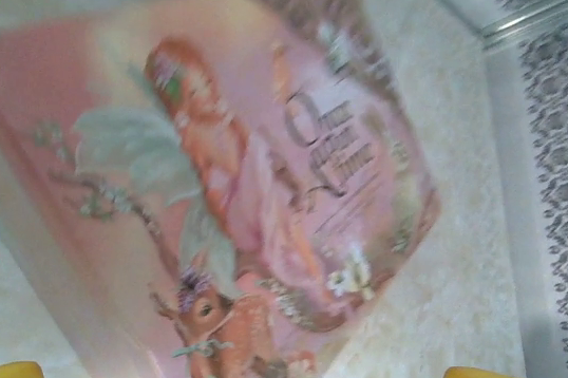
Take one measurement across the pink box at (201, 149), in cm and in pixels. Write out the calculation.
Real size ≈ 17.6 cm
Edges: (113, 11), (334, 356)
Size in pixels = √((334 − 113)² + (356 − 11)²) = 410 px
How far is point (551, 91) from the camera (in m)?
0.676
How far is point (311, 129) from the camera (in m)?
0.214
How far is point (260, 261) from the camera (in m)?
0.179
